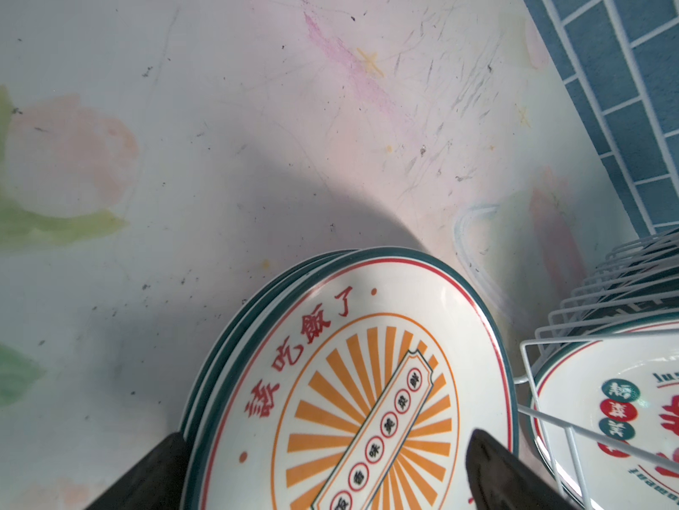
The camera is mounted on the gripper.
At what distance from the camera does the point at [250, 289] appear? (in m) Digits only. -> 0.138
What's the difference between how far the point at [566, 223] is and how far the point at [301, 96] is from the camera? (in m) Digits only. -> 0.169
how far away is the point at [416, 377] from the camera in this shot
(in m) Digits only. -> 0.153
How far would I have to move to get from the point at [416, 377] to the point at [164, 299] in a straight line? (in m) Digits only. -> 0.130
